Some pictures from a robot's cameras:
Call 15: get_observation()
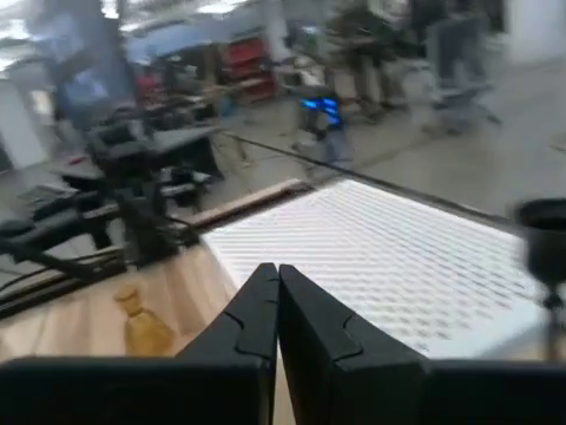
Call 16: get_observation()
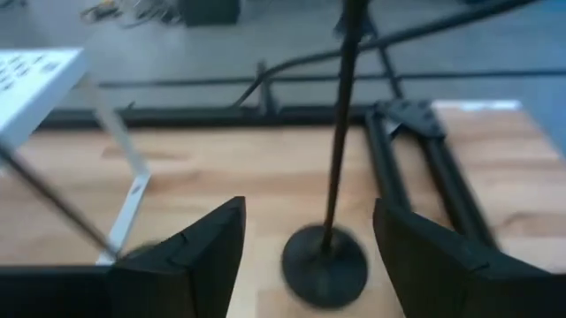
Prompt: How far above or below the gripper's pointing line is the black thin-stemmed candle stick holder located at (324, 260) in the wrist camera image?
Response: 9.7 centimetres down relative to the gripper axis.

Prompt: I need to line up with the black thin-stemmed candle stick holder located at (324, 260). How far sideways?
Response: Close to 2.2 centimetres right.

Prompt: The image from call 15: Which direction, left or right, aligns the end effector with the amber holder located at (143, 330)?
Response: That's left.

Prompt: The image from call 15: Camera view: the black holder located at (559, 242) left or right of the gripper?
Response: For the black holder located at (559, 242), it's right.

